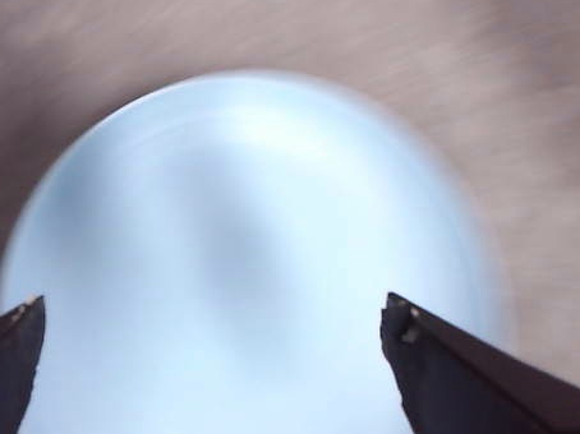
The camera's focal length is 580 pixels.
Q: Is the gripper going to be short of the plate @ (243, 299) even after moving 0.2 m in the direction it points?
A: No
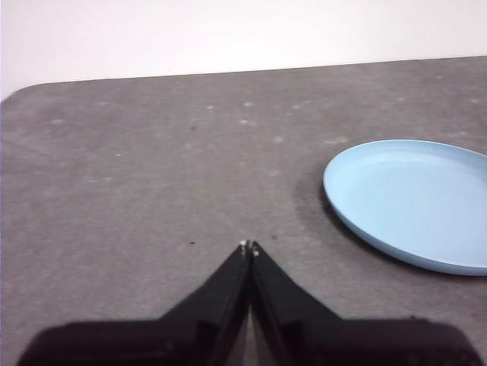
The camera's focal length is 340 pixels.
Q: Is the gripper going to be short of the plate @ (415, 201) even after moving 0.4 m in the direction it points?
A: No
